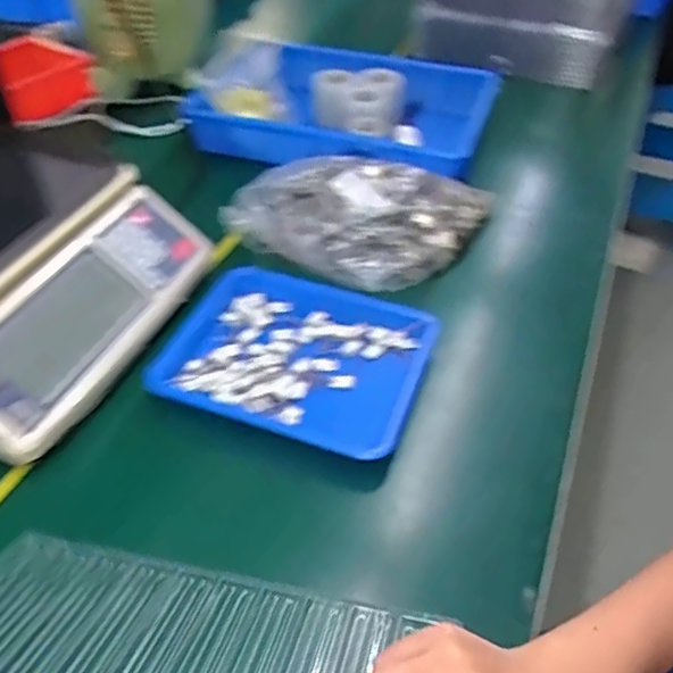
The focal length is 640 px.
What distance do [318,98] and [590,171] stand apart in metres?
0.552

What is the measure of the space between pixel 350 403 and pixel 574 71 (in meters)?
0.783

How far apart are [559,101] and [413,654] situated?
979mm

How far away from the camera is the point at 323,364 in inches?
22.58

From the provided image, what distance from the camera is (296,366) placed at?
571 millimetres

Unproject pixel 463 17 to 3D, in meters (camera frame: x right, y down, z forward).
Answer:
(0.204, -0.513, 1.031)

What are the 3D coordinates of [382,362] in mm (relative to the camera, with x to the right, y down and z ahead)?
(41, 23, 574)

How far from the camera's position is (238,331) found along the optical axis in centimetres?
60.0

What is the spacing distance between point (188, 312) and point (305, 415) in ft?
0.547

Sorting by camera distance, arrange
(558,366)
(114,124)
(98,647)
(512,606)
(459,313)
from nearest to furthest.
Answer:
(98,647)
(512,606)
(558,366)
(459,313)
(114,124)

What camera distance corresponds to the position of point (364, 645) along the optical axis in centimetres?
36.5

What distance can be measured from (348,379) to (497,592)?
0.206 metres

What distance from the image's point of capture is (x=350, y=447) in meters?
0.490

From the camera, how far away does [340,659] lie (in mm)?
362

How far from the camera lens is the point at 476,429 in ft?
1.811

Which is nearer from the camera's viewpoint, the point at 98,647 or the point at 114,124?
the point at 98,647

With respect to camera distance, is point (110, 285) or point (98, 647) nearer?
point (98, 647)

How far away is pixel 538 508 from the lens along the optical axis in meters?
0.495

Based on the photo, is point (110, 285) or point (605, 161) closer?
point (110, 285)

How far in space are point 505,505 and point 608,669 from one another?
180 mm

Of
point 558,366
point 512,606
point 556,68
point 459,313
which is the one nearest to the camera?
point 512,606

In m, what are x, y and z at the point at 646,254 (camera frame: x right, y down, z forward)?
(0.914, -0.243, 1.890)

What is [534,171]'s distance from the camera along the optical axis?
118.8cm
